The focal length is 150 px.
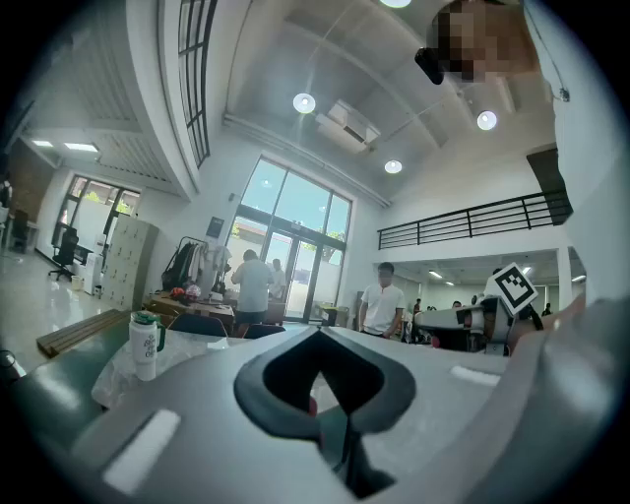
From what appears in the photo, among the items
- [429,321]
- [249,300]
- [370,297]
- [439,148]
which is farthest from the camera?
[439,148]

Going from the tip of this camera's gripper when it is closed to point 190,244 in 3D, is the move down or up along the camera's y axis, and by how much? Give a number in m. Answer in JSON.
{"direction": "up", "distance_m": 0.249}

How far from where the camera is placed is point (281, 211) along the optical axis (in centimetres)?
403.3

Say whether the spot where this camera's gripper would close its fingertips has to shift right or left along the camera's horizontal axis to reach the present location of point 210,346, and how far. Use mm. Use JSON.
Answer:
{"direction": "left", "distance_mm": 592}

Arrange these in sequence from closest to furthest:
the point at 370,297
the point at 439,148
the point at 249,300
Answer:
the point at 370,297
the point at 249,300
the point at 439,148

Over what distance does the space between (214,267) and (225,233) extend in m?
0.83

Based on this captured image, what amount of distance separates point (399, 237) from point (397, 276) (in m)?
1.83

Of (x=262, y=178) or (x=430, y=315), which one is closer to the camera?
(x=430, y=315)

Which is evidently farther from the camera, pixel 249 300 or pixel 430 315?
pixel 249 300

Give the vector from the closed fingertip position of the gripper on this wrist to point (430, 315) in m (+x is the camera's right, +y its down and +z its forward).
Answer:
(0.164, 0.039, 0.074)

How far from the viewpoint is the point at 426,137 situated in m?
3.27

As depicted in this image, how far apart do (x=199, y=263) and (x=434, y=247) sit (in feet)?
18.25

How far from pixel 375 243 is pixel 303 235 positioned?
9.080ft

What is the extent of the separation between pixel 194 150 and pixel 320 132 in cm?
316.5

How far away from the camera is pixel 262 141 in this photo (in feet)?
11.08

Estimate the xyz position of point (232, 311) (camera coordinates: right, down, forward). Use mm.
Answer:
(-1374, 932, 2161)

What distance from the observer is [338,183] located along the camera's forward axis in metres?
4.71

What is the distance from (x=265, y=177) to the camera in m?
3.88

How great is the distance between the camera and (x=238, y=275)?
1.95 m

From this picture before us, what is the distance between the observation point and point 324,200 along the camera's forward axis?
4.82 metres

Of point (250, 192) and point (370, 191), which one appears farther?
point (370, 191)

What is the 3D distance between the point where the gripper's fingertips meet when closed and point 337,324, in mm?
4279

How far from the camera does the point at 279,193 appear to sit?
4028 mm

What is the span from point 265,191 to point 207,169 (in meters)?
1.61

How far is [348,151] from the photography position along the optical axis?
387.7cm

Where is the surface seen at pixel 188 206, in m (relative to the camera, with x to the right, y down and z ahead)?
(-2.860, -1.083, 2.625)

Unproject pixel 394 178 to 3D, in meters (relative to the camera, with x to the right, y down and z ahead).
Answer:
(3.107, -3.065, 5.215)
